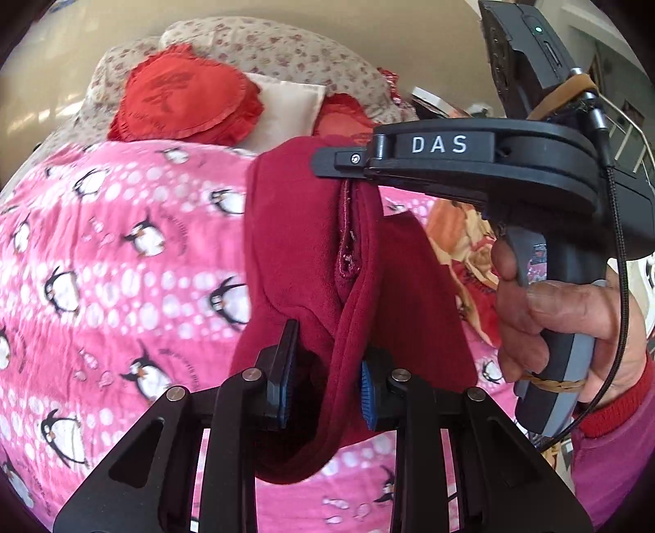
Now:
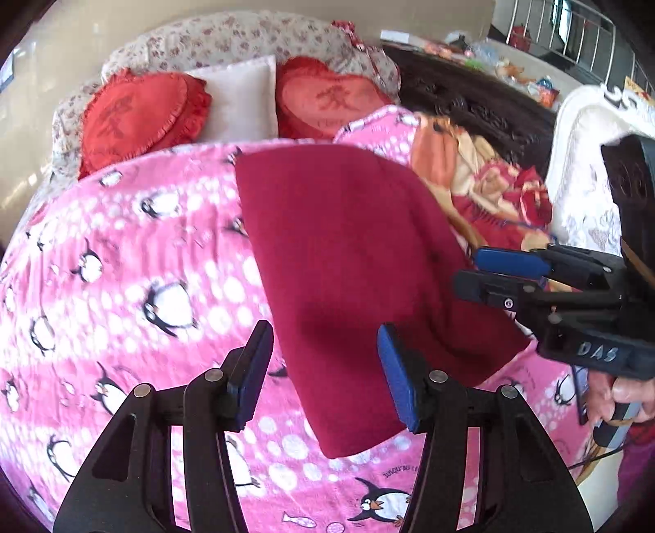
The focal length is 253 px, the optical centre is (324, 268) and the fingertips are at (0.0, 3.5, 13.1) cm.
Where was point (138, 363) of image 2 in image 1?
[193, 350]
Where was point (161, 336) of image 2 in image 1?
[224, 329]
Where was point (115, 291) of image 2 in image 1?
[182, 274]
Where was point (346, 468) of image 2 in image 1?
[374, 457]
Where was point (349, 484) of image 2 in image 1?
[376, 470]
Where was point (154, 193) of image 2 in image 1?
[224, 188]
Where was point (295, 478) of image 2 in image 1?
[336, 464]
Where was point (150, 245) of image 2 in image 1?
[225, 239]
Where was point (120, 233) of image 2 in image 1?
[189, 216]
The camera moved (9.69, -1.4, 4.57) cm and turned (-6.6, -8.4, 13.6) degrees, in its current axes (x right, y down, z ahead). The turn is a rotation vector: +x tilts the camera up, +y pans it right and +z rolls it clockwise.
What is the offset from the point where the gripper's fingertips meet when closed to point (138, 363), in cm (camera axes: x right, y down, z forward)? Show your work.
Same point in image 1: (193, 350)
Lens distortion: too large to triangulate
Estimated depth ≈ 16.8 cm
Right of the camera ≈ -16.4 cm
Down from the camera ≈ 8.4 cm
Offset = (right, down, depth) - fingertips = (-16.4, 8.4, 16.8) - (0.0, 3.5, 13.1) = (-16.4, 4.9, 3.7) cm
Is that point where the fingertips would close? no
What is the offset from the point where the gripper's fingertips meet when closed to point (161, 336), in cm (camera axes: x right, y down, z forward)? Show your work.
Same point in image 1: (224, 329)
Lens distortion: too large to triangulate
Estimated depth ≈ 18.1 cm
Right of the camera ≈ -14.2 cm
Down from the camera ≈ 5.9 cm
Offset = (right, down, depth) - fingertips = (-14.2, 5.9, 18.1) - (0.0, 3.5, 13.1) = (-14.2, 2.4, 5.0) cm
Is that point where the fingertips would close? no
